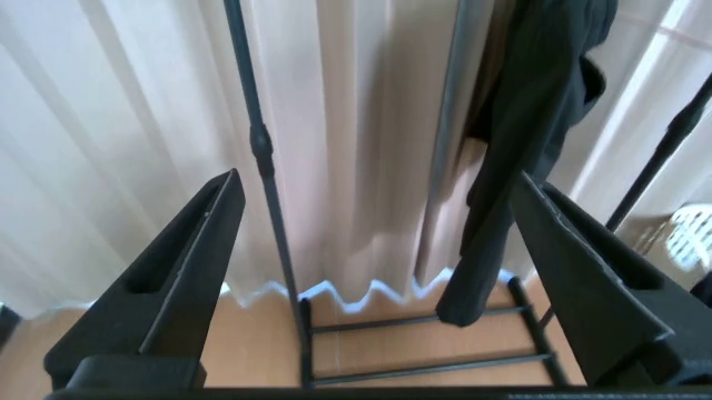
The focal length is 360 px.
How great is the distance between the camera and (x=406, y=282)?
1.234 m

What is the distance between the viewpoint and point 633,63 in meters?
0.726

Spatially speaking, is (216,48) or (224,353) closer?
(216,48)

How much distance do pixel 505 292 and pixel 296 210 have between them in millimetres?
845

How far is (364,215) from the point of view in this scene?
39.62 inches

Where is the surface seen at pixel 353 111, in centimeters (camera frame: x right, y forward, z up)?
(0.1, 76.9, 19.0)

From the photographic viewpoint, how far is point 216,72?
0.725 meters

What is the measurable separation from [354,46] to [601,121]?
1.998ft

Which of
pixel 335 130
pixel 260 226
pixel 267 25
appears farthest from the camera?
pixel 260 226

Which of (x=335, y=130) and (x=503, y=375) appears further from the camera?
(x=503, y=375)

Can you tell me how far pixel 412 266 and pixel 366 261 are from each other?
15.1cm

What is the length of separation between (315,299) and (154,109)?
83.3 centimetres

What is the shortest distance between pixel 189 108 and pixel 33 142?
12.43 inches

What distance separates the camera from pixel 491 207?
541 millimetres

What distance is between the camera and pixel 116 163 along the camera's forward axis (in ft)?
2.710

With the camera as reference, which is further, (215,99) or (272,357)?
(272,357)

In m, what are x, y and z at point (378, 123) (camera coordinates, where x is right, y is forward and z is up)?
(0.060, 0.823, 0.175)

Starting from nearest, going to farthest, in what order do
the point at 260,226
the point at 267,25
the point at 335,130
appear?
1. the point at 267,25
2. the point at 335,130
3. the point at 260,226

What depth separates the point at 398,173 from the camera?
3.032 ft

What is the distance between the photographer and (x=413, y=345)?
1191 mm

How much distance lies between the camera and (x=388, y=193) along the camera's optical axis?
977 mm

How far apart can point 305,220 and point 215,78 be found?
45.1cm

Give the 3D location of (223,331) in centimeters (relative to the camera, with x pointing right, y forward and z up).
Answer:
(-44.5, 123.8, -45.1)
